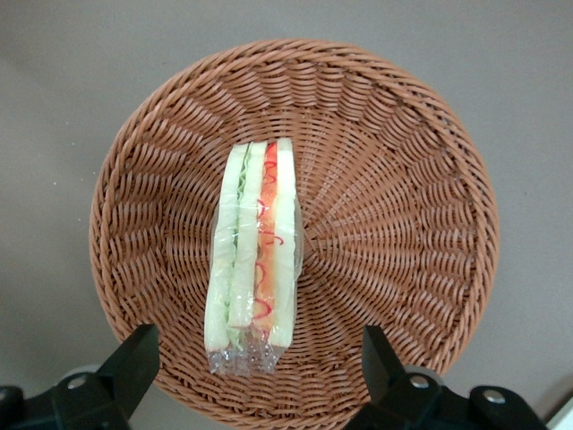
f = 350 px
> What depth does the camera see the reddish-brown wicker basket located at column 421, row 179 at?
27.3 cm
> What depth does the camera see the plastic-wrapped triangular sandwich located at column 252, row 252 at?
20.3 cm
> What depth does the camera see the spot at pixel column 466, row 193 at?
24.2 cm
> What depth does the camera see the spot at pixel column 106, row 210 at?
24.4 cm
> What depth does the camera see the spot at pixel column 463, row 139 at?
23.3 cm
